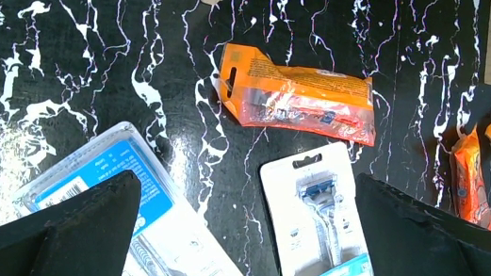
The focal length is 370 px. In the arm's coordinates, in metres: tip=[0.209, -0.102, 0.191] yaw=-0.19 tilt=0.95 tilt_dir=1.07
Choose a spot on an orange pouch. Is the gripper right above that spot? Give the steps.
Orange pouch: pixel (265, 94)
Where the gripper would land: (167, 158)
Gap right in the picture ≈ 0.082 m
Gap up in the picture ≈ 0.057 m
Picture right, in the arm's axes = (cos(yaw), sin(yaw)) = (cos(-0.19), sin(-0.19)) = (0.982, -0.189)
Picture up, in the arm's axes = (-sin(yaw), cos(yaw)) = (0.189, 0.982)
Move = gap right × picture right + gap up × picture up = 0.082 × (0.982, -0.189) + 0.057 × (0.189, 0.982) = (0.091, 0.040) m
New position = tip + move = (0.209, -0.102) + (0.091, 0.040) = (0.300, -0.062) m
Distance to move = √(0.091² + 0.040²) = 0.099 m
Lined up (within 0.02 m)? 0.099 ≥ 0.02, so no
